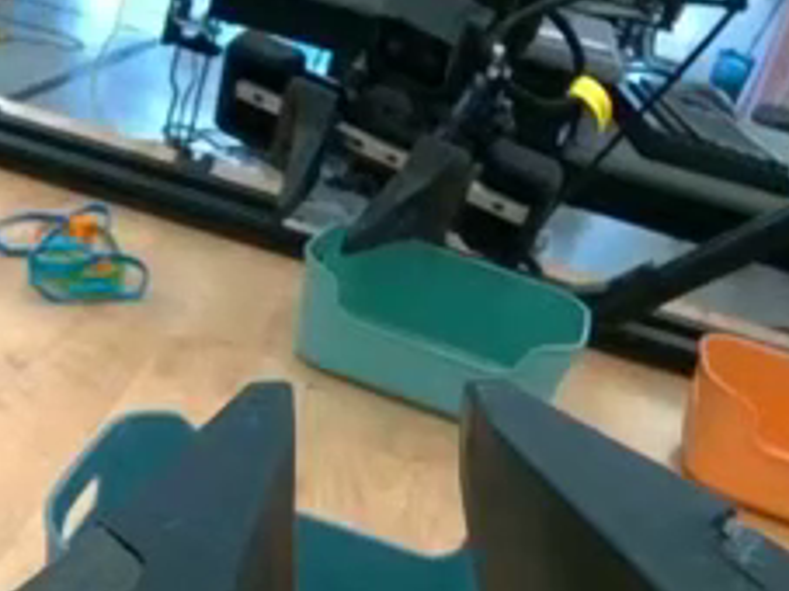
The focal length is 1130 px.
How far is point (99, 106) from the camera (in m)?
3.706
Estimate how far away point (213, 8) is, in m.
1.154
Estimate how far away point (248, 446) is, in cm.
8.9
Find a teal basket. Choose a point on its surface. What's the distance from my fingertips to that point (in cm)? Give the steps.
Where the fingertips would meet: pixel (378, 451), depth: about 11.0 cm
Teal basket: pixel (415, 297), depth: about 67.7 cm
Ahead = object depth - fingertip depth = 67.7 - 11.0 = 56.7 cm
Right of the fingertips: about 7.5 cm
Down from the fingertips: about 0.7 cm
Distance = sqrt(ahead^2 + right^2 + down^2) = sqrt(56.7^2 + 7.5^2 + 0.7^2) = 57.2 cm
